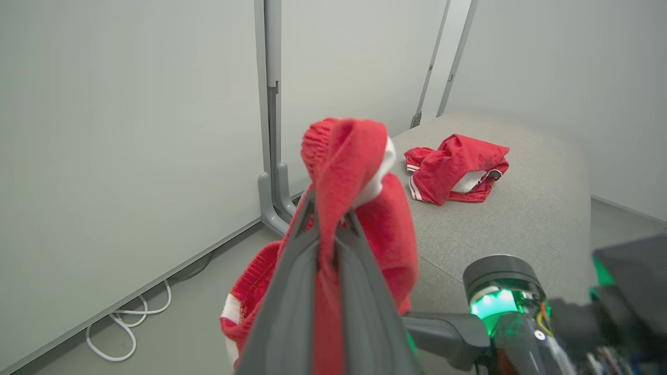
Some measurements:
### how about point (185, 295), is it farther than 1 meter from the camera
No

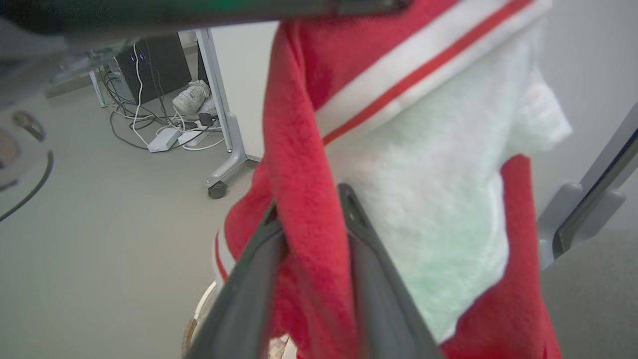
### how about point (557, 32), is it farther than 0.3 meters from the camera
Yes

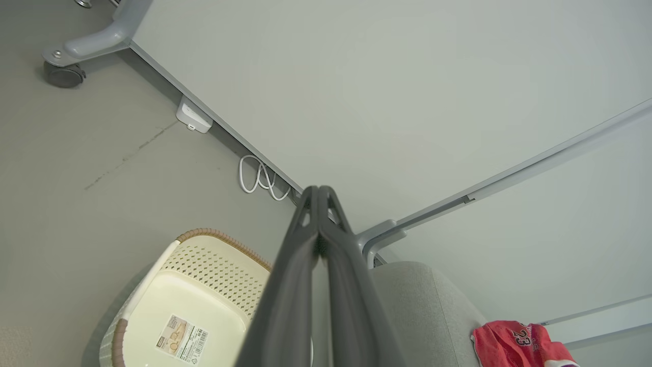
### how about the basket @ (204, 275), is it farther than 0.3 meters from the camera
Yes

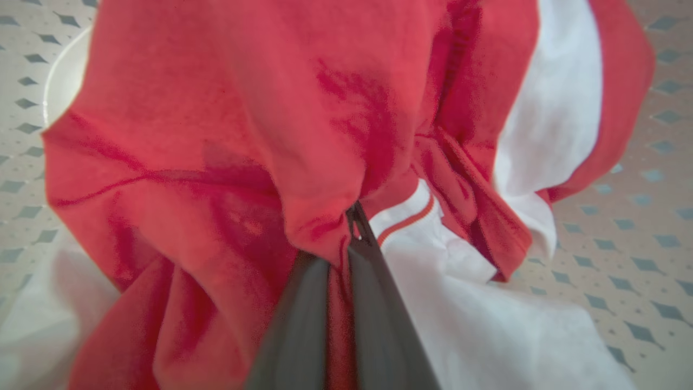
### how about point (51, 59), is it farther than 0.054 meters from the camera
Yes

